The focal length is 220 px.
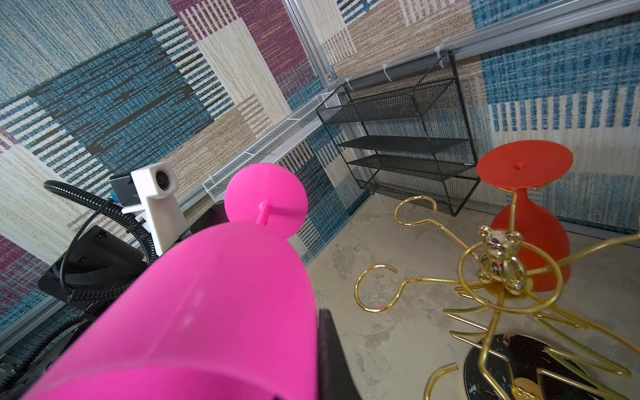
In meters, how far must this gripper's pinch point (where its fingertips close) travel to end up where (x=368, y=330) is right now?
0.485

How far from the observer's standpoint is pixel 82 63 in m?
0.462

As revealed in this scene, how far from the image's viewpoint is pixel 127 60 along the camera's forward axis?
0.497 meters

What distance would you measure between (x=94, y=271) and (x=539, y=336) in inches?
24.16

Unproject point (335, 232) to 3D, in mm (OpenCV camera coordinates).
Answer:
(76, 129, 895)

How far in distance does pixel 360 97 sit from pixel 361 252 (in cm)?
42.5

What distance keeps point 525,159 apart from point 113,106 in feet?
2.414

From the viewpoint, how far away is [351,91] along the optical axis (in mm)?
661

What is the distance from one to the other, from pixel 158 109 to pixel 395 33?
57.3cm

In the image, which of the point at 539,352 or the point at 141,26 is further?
the point at 141,26

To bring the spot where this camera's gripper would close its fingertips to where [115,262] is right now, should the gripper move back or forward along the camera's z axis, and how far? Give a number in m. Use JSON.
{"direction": "forward", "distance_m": 0.148}

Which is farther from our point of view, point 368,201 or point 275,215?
point 368,201

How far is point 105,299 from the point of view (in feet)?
0.757

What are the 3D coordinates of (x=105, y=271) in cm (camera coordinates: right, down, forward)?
(-21.7, 7.2, 23.2)

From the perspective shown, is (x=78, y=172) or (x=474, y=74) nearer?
(x=474, y=74)

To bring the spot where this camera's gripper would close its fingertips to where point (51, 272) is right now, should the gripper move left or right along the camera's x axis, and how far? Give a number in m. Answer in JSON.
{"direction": "left", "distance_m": 0.257}

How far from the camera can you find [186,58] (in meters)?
0.550

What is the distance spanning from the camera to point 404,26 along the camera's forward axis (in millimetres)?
473

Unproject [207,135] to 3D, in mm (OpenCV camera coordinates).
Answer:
(-293, -155, 605)

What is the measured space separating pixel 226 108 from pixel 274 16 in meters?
0.282

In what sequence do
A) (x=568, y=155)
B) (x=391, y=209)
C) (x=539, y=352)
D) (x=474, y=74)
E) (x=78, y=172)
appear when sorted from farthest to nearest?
(x=391, y=209)
(x=78, y=172)
(x=474, y=74)
(x=539, y=352)
(x=568, y=155)

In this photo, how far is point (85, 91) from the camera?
472 mm

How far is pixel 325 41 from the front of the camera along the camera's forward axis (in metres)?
0.662

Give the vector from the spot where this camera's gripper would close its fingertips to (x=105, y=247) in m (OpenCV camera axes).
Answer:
(-0.226, 0.000, 0.147)

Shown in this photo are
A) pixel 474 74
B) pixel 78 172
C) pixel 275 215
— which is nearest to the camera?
pixel 275 215

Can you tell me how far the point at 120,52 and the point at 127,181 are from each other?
463 millimetres

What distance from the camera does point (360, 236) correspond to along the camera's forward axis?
2.413ft
